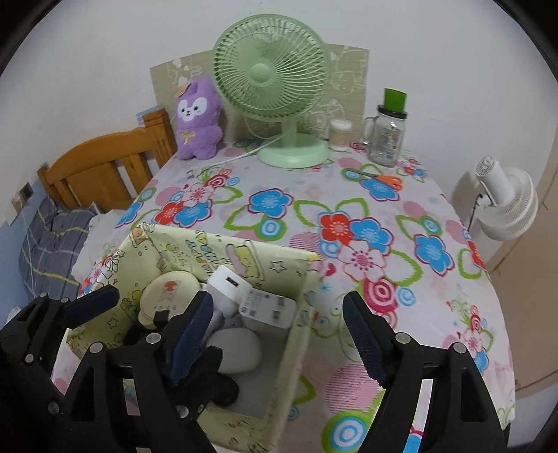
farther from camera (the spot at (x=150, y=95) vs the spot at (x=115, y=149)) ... spot at (x=115, y=149)
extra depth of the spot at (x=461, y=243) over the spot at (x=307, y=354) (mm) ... 83
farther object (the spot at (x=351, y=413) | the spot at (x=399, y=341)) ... spot at (x=351, y=413)
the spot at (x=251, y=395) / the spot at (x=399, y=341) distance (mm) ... 168
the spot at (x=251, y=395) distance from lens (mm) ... 168
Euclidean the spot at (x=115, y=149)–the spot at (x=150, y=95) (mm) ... 233
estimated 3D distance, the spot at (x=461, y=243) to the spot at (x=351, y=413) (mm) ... 339
